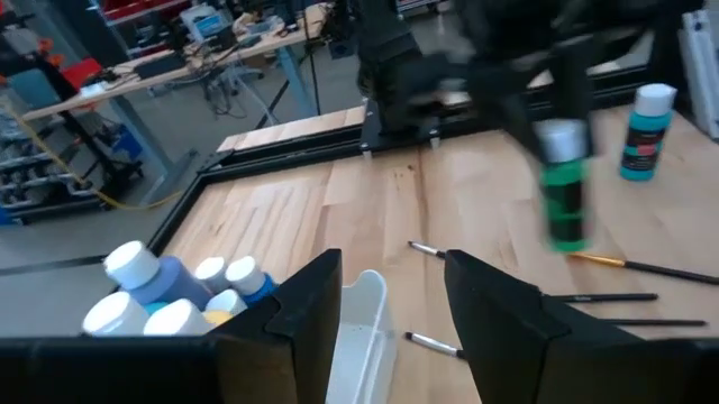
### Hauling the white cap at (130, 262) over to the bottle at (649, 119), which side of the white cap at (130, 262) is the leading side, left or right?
right

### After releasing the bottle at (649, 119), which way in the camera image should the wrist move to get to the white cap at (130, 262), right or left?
left

